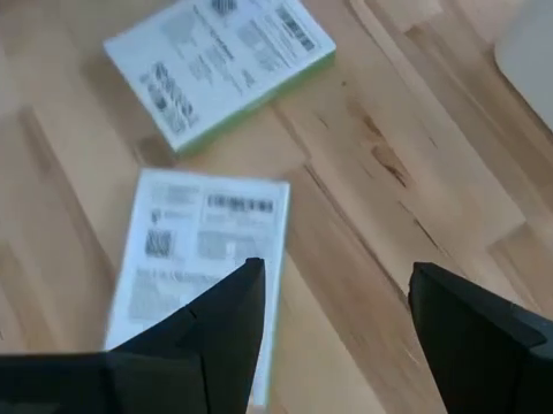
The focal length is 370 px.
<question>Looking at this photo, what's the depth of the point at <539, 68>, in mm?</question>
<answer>196 mm</answer>
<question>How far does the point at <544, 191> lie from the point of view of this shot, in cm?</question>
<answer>20.9 cm</answer>
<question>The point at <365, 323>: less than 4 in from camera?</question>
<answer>nope</answer>
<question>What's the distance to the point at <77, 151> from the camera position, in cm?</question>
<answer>23.3 cm</answer>
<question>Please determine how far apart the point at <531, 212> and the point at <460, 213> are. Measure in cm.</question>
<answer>4.3 cm</answer>
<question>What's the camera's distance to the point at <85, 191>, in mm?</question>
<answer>226 mm</answer>
